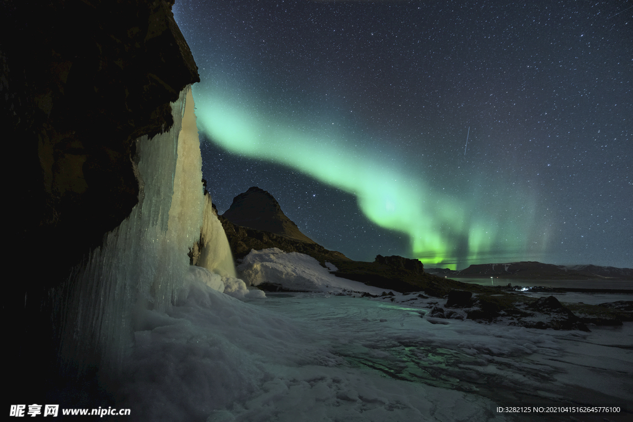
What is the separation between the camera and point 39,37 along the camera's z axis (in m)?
2.57

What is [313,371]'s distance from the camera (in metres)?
3.97

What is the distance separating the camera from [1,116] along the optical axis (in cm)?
243

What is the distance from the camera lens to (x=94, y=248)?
3.55 meters

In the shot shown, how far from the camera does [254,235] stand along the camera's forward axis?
2691 centimetres

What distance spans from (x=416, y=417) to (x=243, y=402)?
1948 mm

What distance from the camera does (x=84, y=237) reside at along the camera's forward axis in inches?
135

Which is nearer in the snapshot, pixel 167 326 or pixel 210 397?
pixel 210 397

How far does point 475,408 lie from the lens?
9.84 feet

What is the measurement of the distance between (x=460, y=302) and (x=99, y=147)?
11479mm

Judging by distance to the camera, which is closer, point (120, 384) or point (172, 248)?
point (120, 384)

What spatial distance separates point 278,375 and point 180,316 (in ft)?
6.78

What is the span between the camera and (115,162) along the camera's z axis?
3408 millimetres

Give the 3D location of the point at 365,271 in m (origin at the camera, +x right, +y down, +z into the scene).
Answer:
(4.63, 5.78, 24.06)

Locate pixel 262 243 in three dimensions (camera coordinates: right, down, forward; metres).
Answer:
(-5.42, 3.22, 25.30)

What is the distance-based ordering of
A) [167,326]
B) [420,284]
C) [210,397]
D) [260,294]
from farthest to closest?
[420,284] > [260,294] > [167,326] > [210,397]

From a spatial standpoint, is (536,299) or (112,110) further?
(536,299)

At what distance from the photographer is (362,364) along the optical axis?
14.6 feet

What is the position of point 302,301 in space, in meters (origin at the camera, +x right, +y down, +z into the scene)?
(-0.72, 4.66, 13.03)

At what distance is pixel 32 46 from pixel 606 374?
9.08m

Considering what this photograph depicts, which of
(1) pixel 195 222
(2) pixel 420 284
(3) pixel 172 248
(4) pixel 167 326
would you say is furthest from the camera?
(2) pixel 420 284

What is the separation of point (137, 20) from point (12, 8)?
3.38 ft

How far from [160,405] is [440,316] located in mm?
9113
